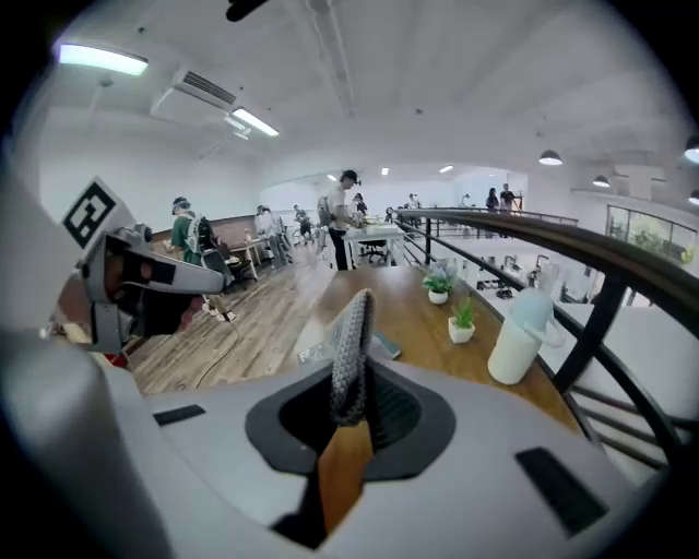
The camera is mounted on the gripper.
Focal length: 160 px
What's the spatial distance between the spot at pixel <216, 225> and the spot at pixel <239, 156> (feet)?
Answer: approximately 6.4 ft
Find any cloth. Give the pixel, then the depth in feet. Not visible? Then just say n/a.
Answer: <351, 348>, 0.2 ft
